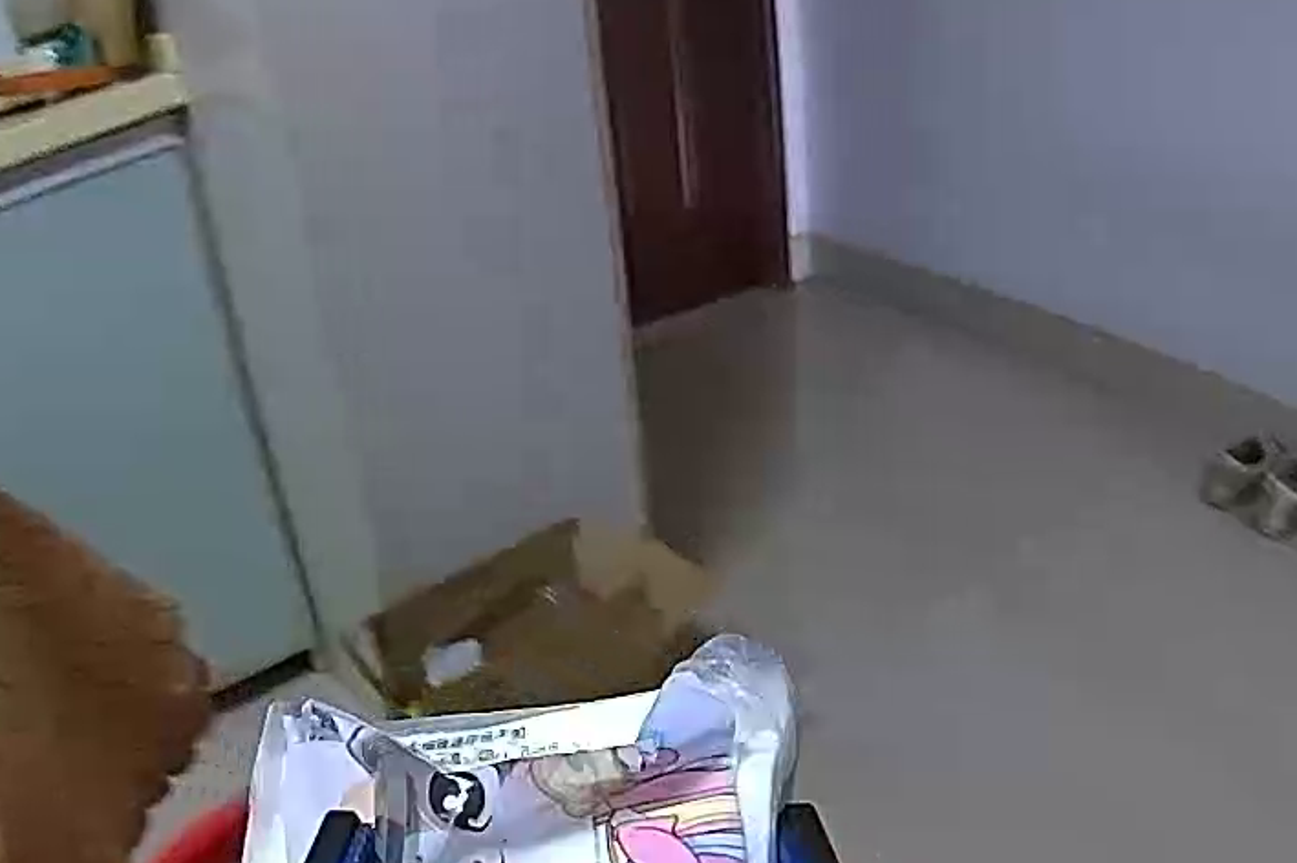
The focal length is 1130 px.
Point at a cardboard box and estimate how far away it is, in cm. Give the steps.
Position in the image: (584, 609)
Endpoints: (355, 651), (708, 586)
Size in the image = sqrt((708 - 355)^2 + (651 - 586)^2) = 359 px
Physical size ≈ 36.2 cm
Distance from the camera = focal length * physical size / size in the image = 1130 * 36.2 / 359 = 113.9 cm
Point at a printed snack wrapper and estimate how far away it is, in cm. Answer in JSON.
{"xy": [584, 856], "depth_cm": 11.0}
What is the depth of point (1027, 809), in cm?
112.5
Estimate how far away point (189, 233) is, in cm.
109.2
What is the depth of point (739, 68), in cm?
212.2
